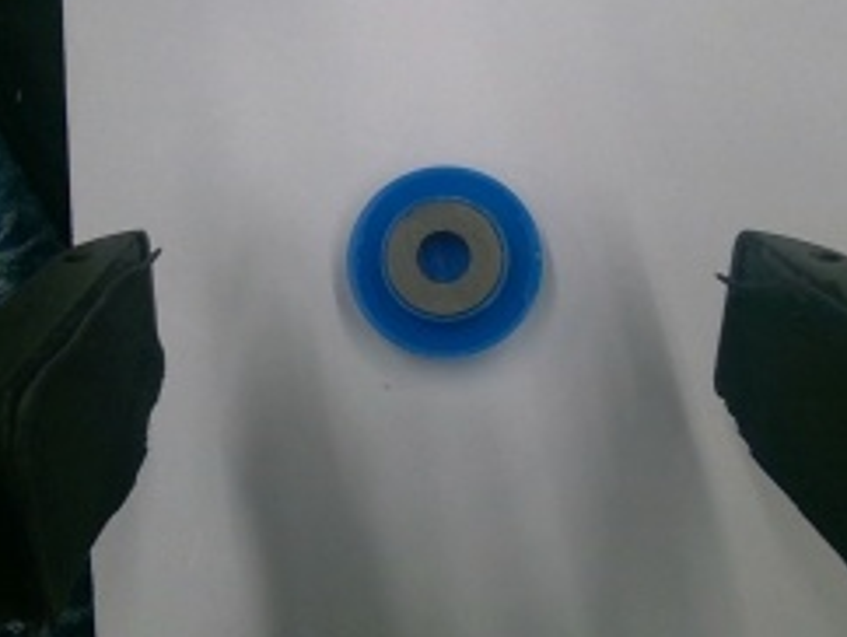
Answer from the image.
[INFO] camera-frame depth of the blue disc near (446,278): 11.5 centimetres.
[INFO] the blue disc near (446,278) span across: 2.8 centimetres.
